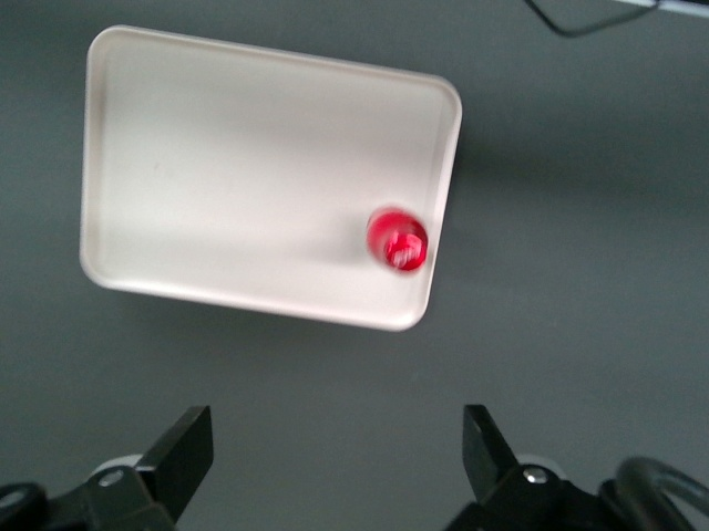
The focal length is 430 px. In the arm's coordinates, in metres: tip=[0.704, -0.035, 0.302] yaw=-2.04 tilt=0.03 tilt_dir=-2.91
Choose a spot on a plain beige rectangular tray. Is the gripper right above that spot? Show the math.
Plain beige rectangular tray: at (242, 163)
Spot straight below the gripper: (346, 272)
Gap right in the picture ≈ -0.104 m
Gap up in the picture ≈ 0.117 m
Picture right, in the arm's axes = (cos(yaw), sin(yaw)) = (cos(-2.04), sin(-2.04)) = (-0.452, -0.892)
Picture up, in the arm's axes = (-sin(yaw), cos(yaw)) = (0.892, -0.452)
Move = gap right × picture right + gap up × picture up = -0.104 × (-0.452, -0.892) + 0.117 × (0.892, -0.452) = (0.151, 0.040) m
New position = tip + move = (0.704, -0.035) + (0.151, 0.040) = (0.855, 0.005) m
Length of the move = √(0.151² + 0.040²) = 0.156 m
Lined up (within 0.02 m)? 0.156 ≥ 0.02, so no
